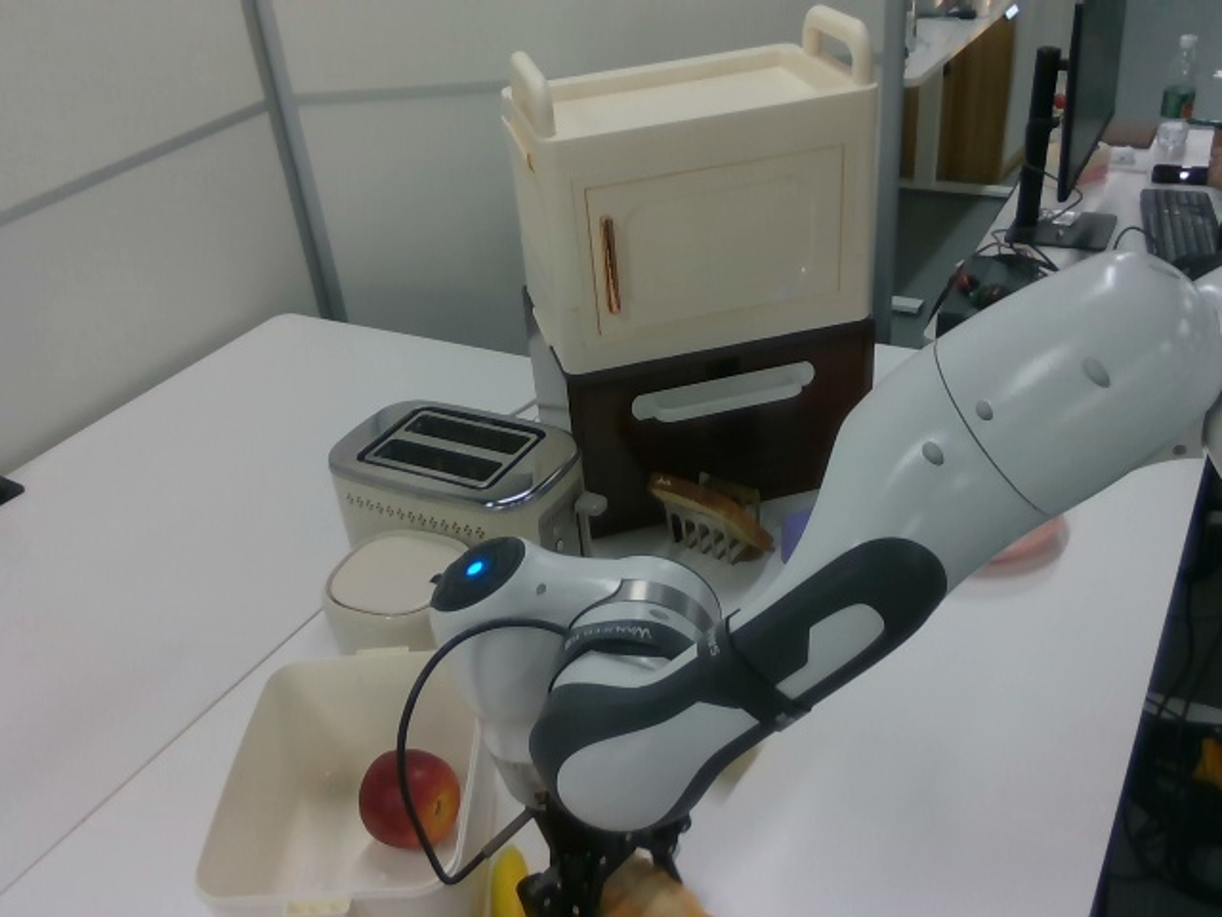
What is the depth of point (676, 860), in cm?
90.5
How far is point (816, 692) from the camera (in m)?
0.598
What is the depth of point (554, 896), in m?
0.824
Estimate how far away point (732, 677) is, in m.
0.595
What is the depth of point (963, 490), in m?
0.566
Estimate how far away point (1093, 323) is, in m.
0.535
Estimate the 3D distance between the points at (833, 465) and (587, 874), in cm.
39.4
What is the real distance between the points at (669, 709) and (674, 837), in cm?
32.2
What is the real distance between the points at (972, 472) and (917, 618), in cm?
7.7
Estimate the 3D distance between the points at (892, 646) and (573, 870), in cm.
35.4
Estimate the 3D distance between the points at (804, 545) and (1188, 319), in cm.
20.6
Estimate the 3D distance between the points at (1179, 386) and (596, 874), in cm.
52.0
